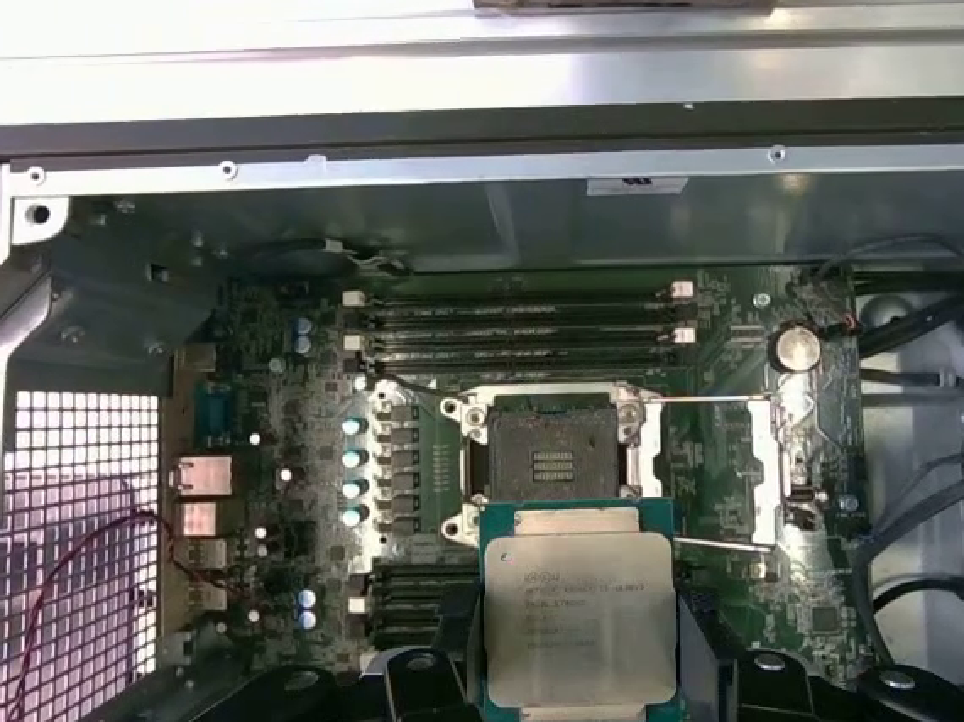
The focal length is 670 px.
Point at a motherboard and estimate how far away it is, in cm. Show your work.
Position in the image: (381, 408)
Edges: (188, 475), (861, 475)
Size in pixels = 861 − 188 = 673 px
Real size ≈ 29.5 cm
Distance from the camera = focal length × real size ÷ size in pixels = 670 × 29.5 ÷ 673 = 29.4 cm
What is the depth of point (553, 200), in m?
0.217
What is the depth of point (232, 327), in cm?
31.6
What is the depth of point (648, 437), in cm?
30.4
